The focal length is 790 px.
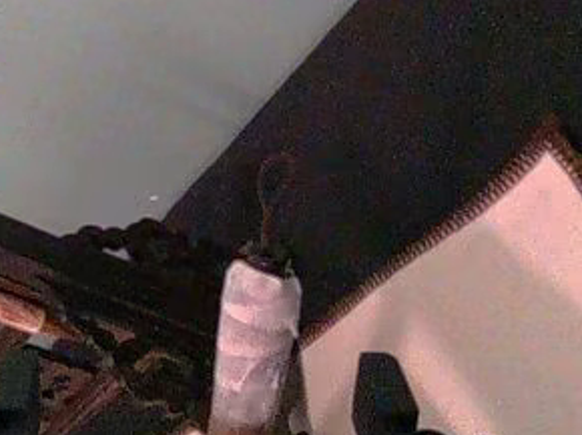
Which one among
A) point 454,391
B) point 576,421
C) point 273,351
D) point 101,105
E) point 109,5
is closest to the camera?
point 273,351

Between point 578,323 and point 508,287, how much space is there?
0.087 feet

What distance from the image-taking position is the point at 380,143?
325 mm

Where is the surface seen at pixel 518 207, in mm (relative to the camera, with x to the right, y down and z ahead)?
(66, -4, 249)

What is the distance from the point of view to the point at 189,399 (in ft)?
0.89

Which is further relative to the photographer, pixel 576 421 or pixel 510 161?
pixel 510 161

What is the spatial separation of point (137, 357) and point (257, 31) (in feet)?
0.64

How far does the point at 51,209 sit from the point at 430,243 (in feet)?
0.94

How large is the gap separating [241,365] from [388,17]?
23.5cm

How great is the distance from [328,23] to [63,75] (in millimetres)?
141

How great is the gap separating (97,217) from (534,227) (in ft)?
1.03

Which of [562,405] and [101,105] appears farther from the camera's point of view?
[101,105]

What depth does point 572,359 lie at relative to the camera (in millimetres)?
218

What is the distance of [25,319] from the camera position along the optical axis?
0.26 m

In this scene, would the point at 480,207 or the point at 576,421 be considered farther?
the point at 480,207

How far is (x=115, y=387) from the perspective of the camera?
318mm

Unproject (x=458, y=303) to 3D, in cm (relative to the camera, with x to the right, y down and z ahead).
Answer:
(5.0, 2.6, 25.6)

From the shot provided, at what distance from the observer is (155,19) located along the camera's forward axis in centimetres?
38.5

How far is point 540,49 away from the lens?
10.53 inches

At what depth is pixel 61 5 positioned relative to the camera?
0.37 metres

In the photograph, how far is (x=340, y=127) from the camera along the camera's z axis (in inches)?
13.87

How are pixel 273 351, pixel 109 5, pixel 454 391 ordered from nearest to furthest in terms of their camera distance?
1. pixel 273 351
2. pixel 454 391
3. pixel 109 5

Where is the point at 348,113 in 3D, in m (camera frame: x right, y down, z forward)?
(0.024, -0.046, 0.352)
